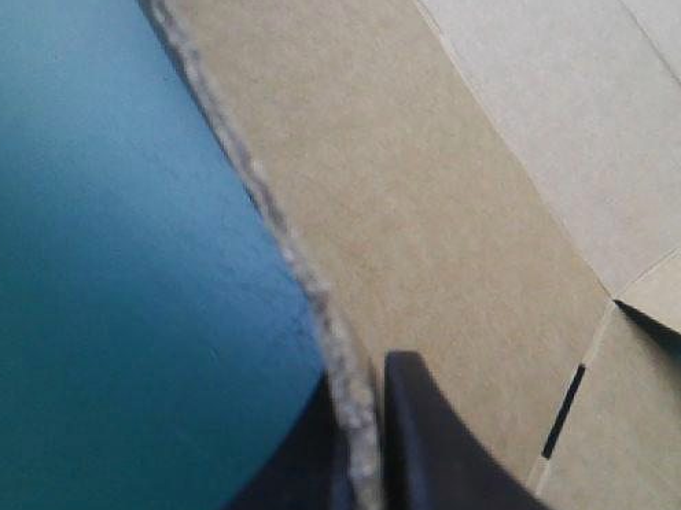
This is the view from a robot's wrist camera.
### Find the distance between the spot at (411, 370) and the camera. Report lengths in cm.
10.7 cm.

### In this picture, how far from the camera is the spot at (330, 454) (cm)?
Maybe 8.5 cm.

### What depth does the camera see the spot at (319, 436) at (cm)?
Looks like 8.9 cm.

